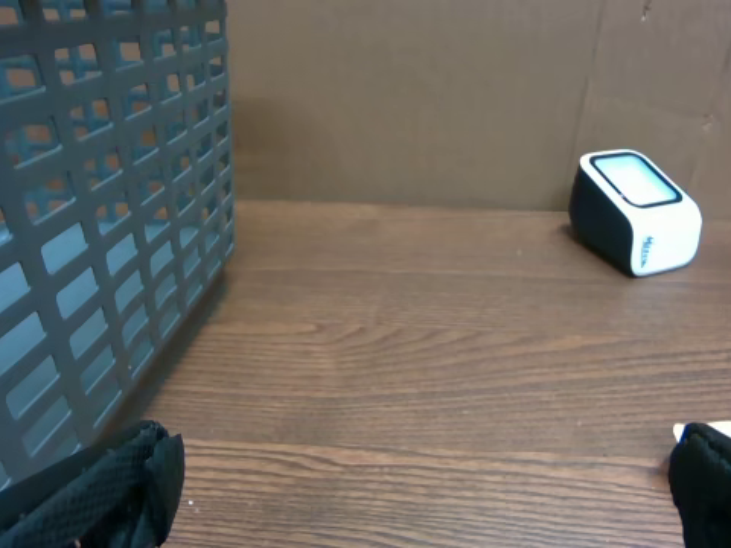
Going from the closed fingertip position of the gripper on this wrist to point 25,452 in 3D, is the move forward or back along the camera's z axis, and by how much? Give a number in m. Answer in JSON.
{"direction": "forward", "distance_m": 0.117}

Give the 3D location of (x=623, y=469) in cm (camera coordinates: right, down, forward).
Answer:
(15.3, 11.6, 27.8)

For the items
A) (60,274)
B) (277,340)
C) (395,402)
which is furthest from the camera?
(277,340)

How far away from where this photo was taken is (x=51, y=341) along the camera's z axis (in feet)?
0.72

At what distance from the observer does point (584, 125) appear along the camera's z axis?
0.55m

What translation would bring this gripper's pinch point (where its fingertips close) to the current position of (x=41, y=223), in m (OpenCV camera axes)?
(-0.137, -0.054, 0.114)

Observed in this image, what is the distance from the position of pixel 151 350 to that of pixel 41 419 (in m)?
0.08

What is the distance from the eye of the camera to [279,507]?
10.59 inches

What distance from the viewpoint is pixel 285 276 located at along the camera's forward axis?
0.48 metres

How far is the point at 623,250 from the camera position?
0.46 meters

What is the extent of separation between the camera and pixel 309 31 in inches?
21.72

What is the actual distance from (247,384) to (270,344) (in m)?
0.04

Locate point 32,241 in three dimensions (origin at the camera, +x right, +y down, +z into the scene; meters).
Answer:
(-0.129, -0.013, 0.205)

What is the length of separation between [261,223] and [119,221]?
328mm

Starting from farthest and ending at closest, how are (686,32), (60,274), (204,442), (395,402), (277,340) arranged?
(686,32) → (277,340) → (395,402) → (204,442) → (60,274)

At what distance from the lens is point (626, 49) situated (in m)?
0.50

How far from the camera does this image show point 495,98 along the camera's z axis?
552 mm

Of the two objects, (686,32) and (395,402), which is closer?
(395,402)

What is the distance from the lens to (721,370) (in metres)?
0.34

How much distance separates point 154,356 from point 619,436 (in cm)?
29.4

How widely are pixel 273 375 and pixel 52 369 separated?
0.15 meters

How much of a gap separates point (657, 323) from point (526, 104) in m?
0.29

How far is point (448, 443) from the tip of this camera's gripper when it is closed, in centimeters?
22.2

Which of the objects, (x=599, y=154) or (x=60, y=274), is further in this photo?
(x=599, y=154)

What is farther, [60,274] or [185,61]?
[185,61]

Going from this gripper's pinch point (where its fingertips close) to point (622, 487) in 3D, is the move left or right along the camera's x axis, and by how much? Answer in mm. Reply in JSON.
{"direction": "right", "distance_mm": 138}

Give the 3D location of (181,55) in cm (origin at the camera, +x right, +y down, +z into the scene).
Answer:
(-11.1, -13.4, 31.3)
